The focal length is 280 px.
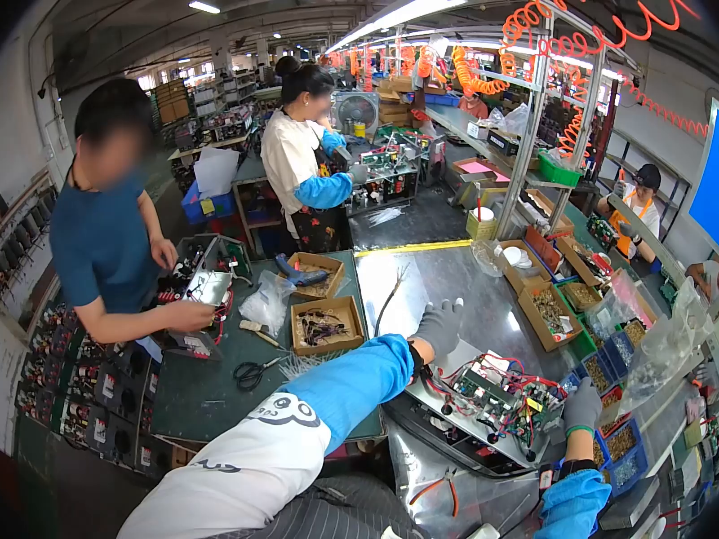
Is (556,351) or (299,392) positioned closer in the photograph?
(299,392)

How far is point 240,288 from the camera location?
0.959 meters

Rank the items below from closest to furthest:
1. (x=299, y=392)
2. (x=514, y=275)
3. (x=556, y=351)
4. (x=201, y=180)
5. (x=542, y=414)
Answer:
1. (x=299, y=392)
2. (x=542, y=414)
3. (x=556, y=351)
4. (x=514, y=275)
5. (x=201, y=180)

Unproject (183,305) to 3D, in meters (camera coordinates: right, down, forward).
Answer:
(-0.415, 0.086, 0.551)

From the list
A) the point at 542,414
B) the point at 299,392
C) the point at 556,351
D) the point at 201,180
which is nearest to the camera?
the point at 299,392

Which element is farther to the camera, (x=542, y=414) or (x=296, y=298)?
(x=296, y=298)

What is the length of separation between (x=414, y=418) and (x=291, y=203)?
0.966m

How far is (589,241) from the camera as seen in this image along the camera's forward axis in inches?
46.88

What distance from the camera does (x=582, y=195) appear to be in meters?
1.828

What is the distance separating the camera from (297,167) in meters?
0.949

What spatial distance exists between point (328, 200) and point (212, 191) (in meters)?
1.490

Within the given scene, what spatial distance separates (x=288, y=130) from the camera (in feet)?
3.078

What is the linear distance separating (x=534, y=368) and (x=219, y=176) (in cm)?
240.7

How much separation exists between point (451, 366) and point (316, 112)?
1.075 m

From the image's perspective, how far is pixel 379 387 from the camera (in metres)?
0.345

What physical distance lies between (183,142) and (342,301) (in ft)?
8.667

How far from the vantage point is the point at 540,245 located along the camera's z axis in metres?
0.997

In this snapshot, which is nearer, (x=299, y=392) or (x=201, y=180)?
(x=299, y=392)

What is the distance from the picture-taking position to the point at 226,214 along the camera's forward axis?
1817 mm

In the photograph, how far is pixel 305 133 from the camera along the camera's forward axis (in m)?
1.021

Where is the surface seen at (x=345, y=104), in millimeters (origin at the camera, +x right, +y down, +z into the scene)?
(-121, -1384, 2022)

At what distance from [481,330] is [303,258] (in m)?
0.733

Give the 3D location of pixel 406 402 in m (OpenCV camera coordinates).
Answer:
(0.129, 0.366, 0.692)
